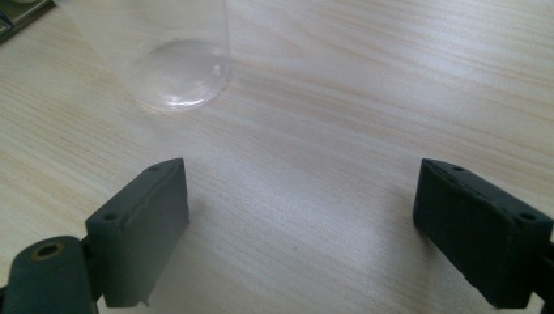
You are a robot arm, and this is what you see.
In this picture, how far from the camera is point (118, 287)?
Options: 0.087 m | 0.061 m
0.061 m
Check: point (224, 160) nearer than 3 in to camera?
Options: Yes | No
No
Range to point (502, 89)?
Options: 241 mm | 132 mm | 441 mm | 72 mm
132 mm
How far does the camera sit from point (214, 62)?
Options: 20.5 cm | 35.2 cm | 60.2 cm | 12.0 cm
12.0 cm
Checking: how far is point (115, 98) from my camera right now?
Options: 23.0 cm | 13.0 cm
13.0 cm
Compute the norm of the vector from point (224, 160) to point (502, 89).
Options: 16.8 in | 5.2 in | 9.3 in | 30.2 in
5.2 in
